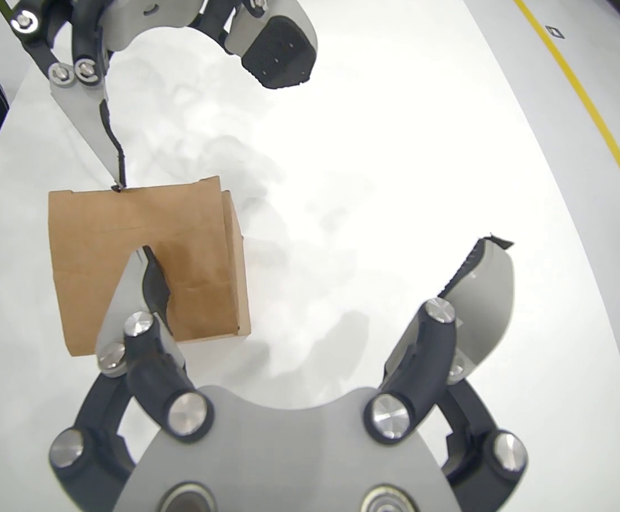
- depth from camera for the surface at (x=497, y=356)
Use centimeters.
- 23.3 cm
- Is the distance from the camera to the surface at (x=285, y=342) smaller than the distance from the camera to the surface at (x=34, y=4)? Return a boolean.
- false
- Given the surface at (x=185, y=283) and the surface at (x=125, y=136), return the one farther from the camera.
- the surface at (x=125, y=136)
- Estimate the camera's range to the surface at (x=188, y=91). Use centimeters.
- 27.0 cm
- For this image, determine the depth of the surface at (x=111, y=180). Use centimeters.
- 23.3 cm
